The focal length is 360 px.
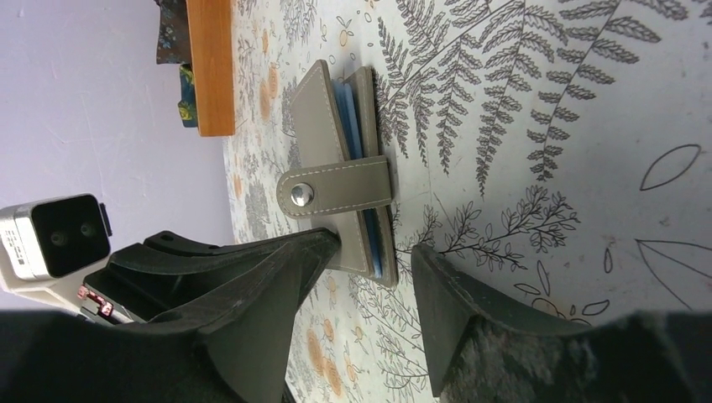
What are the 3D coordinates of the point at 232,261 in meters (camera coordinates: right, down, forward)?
(-0.067, 0.030, 0.193)

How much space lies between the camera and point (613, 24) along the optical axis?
77mm

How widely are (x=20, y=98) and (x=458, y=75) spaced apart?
75.4 cm

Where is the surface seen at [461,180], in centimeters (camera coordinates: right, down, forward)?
(3.5, -0.8, 12.5)

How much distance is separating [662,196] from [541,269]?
36 mm

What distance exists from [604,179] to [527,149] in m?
0.02

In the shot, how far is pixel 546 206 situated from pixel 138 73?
2.462 feet

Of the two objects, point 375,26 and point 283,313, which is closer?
point 283,313

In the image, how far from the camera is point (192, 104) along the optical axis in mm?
488

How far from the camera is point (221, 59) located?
18.32 inches

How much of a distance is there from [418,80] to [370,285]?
11.1cm

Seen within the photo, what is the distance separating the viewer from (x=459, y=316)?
3.22 inches

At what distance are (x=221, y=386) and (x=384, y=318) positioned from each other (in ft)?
0.43

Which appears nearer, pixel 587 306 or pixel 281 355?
pixel 587 306

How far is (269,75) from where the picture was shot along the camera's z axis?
321 millimetres

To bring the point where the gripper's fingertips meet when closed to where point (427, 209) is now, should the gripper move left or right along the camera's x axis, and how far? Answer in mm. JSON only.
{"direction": "right", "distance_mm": 28}

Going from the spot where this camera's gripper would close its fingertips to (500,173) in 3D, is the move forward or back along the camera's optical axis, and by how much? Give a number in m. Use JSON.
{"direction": "back", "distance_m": 0.040}

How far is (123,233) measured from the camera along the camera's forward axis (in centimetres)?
67.9

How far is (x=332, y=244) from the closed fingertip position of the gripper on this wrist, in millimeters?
43

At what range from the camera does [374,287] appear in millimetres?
195

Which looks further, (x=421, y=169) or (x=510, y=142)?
(x=421, y=169)

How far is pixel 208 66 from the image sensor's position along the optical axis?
46.3cm

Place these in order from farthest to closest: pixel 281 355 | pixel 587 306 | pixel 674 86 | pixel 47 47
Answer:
pixel 47 47 > pixel 281 355 > pixel 587 306 > pixel 674 86

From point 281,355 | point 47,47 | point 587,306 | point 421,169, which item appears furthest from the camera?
point 47,47

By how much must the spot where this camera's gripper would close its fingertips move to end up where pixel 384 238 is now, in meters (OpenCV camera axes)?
(0.012, -0.003, 0.018)

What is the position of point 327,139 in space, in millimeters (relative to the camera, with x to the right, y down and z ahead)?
(-15, -32, 177)

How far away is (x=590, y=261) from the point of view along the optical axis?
0.289 feet
